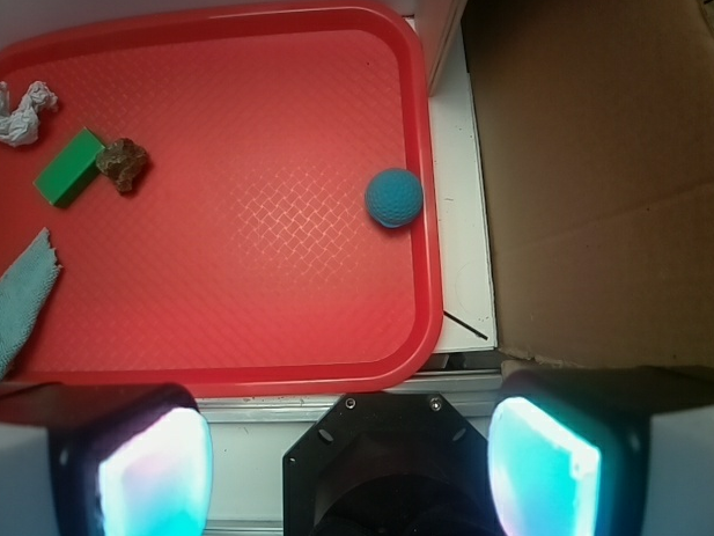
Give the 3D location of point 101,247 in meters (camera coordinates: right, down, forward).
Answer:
(-0.201, -0.016, 0.283)

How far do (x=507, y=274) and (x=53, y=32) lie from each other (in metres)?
0.418

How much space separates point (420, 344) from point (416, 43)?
231 mm

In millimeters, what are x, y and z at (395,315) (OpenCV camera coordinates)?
(28, 35, 285)

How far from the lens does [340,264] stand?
28.7 cm

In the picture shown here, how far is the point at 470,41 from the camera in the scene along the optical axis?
29.4 centimetres

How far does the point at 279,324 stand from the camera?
0.925 ft

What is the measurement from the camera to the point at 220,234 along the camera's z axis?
0.287 meters

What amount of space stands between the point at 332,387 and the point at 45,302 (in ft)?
0.778

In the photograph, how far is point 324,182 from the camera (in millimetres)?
292

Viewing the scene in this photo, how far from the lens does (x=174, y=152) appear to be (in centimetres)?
29.1

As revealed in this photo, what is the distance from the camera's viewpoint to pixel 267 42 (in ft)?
0.991

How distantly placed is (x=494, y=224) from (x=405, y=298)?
8.4cm

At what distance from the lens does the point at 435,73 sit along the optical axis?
0.279m

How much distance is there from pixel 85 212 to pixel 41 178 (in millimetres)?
43

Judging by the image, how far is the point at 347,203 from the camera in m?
0.292

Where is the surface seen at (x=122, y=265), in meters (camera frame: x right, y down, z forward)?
(-0.182, -0.002, 0.282)

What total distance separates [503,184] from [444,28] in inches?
4.27
